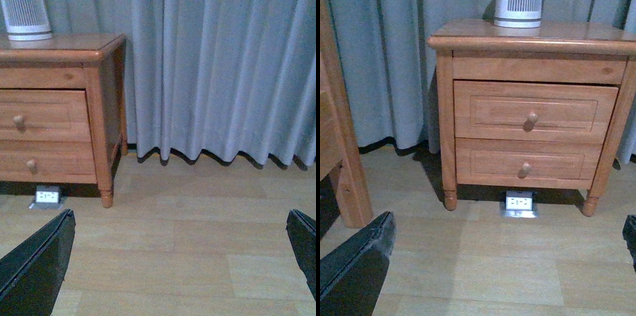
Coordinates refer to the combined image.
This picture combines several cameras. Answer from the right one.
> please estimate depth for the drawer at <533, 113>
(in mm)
It's roughly 660 mm from the lens.
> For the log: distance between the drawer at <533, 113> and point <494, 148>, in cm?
About 12.9 cm, straight-line.
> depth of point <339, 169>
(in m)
0.676 m.
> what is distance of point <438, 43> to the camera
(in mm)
Maybe 581 mm.
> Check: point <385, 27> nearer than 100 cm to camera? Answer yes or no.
Yes
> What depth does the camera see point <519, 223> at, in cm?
Somewhere near 83.1 cm.
